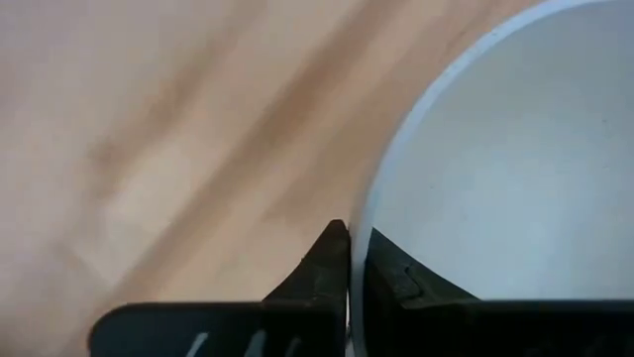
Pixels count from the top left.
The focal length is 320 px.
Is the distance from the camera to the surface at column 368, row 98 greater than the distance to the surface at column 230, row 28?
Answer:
yes
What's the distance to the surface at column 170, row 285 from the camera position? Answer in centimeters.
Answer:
20.4
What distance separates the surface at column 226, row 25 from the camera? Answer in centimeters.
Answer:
17.1
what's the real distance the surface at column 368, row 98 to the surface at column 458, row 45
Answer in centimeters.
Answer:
8.3
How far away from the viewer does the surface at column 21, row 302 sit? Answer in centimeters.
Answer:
17.4
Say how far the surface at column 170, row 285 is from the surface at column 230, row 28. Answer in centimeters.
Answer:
15.9
